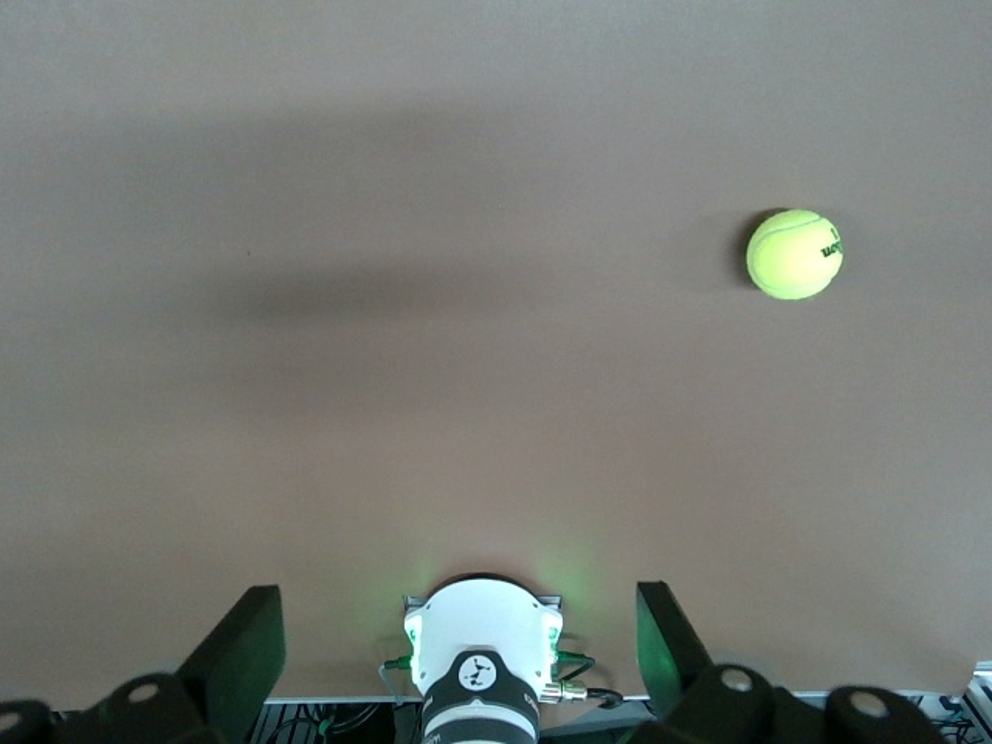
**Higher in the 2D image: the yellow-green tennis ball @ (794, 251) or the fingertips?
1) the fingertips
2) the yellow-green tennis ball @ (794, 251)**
2)

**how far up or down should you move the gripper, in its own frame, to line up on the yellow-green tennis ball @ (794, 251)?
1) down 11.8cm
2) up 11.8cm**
2)

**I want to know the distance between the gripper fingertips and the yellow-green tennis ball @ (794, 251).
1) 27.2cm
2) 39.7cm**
2)

